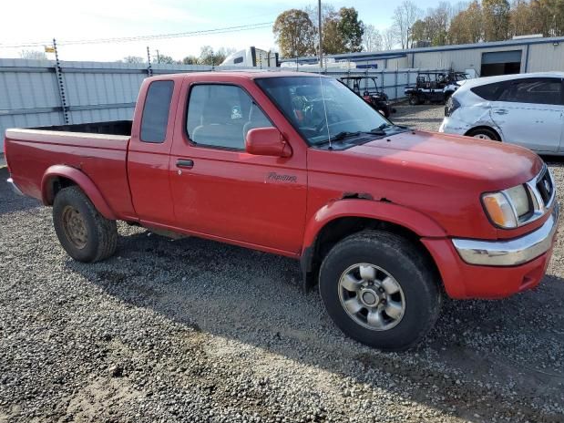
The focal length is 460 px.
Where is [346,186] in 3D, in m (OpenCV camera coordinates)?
(0.44, -0.17, 3.13)

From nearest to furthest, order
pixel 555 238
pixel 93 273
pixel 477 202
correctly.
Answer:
1. pixel 477 202
2. pixel 555 238
3. pixel 93 273

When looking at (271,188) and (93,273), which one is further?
(93,273)

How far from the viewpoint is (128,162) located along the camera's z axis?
4246 millimetres

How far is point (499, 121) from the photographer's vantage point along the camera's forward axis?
29.0 ft

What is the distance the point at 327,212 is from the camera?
3.17 metres

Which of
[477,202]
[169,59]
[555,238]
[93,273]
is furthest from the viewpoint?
[169,59]

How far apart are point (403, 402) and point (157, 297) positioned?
2.39 metres

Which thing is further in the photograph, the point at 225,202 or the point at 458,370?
the point at 225,202

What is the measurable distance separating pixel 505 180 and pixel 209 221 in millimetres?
2274

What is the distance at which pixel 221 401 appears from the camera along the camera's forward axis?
2.81 m

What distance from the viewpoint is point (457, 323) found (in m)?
3.58

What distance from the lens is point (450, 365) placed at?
3084 mm

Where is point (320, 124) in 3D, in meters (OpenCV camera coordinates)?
(0.30, -0.68, 3.62)

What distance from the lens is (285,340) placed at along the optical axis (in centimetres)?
347

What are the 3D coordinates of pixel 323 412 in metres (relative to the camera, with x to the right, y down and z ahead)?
(0.24, 1.17, 2.69)

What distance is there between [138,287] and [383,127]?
108 inches

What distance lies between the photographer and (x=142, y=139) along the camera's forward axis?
4191 millimetres

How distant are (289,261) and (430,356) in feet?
6.72

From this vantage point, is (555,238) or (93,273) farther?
(93,273)

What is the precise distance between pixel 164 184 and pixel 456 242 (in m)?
2.47

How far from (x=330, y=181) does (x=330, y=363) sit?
1.24 meters

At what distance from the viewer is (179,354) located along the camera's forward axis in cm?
332
